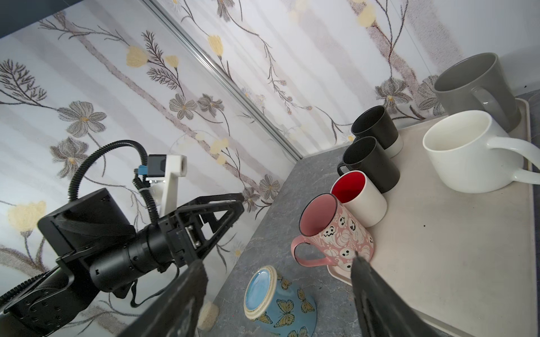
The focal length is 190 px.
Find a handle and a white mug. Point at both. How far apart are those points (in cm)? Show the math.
Handle: pixel (301, 239), depth ≈ 34.5 cm
White mug: pixel (473, 152), depth ≈ 25.2 cm
Gap across the image ≈ 25.9 cm
Depth gap = 34.5 − 25.2 = 9.3 cm
Total distance = √(gap across the image² + depth gap²) = √(25.9² + 9.3²) = 27.5 cm
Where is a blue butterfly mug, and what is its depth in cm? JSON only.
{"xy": [278, 305], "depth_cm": 31.4}
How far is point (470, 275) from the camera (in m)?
0.24
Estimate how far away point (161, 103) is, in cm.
71.2
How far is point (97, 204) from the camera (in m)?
0.24
